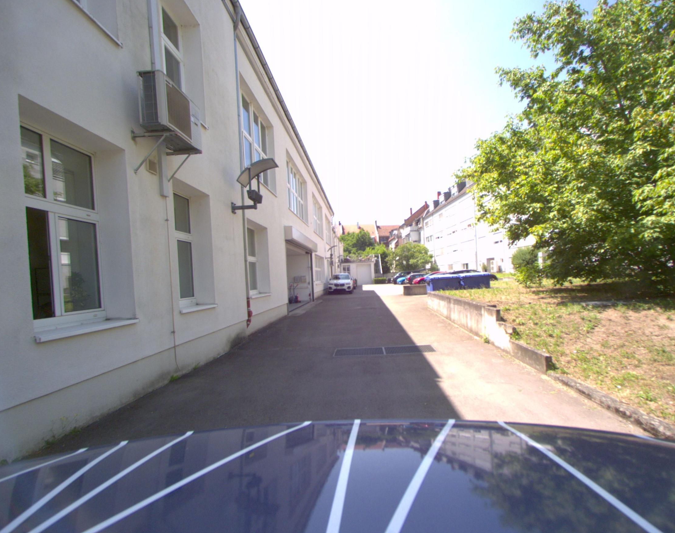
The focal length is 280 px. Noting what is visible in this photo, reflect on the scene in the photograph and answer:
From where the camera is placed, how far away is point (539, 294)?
310 inches

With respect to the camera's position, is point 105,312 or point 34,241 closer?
point 34,241

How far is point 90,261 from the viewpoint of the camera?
390cm

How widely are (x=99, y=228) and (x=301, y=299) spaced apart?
14.5 metres

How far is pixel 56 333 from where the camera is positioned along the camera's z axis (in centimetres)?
340

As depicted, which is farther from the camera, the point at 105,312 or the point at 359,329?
the point at 359,329

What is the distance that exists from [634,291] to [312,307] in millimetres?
12955

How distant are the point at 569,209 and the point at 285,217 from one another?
9889 mm

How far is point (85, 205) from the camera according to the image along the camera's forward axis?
3.91 m

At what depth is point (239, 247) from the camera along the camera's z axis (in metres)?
7.39

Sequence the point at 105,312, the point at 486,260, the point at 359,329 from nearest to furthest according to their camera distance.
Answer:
the point at 105,312, the point at 359,329, the point at 486,260

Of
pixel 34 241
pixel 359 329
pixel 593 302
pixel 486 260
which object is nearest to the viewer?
pixel 34 241

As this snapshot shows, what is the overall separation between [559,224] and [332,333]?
20.8 ft

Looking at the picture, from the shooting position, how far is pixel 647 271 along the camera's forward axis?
17.9 ft

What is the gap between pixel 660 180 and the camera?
12.6ft

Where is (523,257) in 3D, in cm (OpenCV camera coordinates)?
(1445, -71, 2054)

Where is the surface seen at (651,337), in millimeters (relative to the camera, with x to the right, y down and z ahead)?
(4669, 1047, 3737)

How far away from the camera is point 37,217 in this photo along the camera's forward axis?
335 cm

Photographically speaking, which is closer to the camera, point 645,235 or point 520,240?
point 645,235

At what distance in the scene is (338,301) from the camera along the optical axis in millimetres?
17905

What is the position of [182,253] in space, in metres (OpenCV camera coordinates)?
(-3.13, -0.25, 6.00)

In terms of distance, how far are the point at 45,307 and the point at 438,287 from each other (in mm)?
10776

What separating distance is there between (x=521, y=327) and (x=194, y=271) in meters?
6.48
